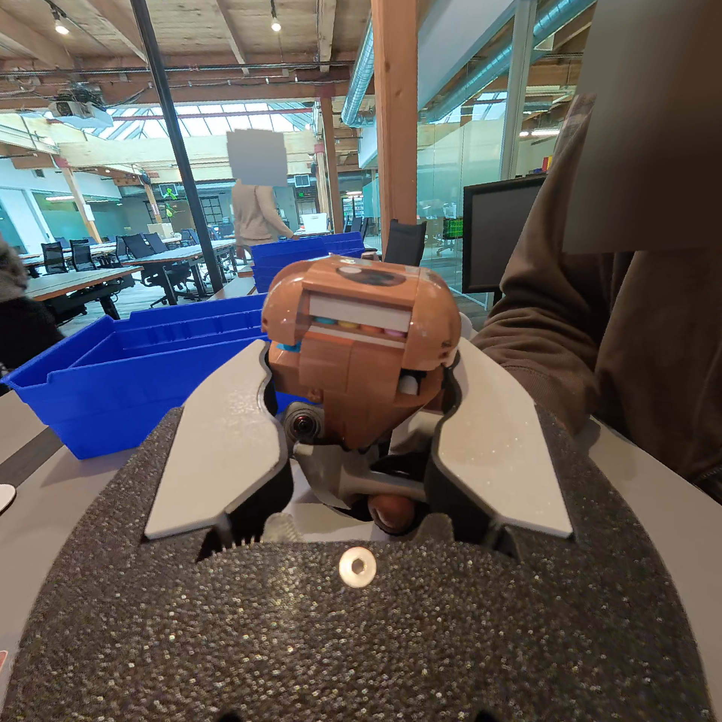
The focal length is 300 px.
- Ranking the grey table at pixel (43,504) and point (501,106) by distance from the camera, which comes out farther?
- Point (501,106)
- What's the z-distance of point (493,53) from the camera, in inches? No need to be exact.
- 140 inches
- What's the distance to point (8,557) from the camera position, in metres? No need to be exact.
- 0.22 metres
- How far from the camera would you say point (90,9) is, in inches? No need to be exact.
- 126 inches
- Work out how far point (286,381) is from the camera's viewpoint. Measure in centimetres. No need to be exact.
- 11 centimetres
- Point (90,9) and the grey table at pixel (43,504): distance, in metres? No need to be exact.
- 5.46 metres
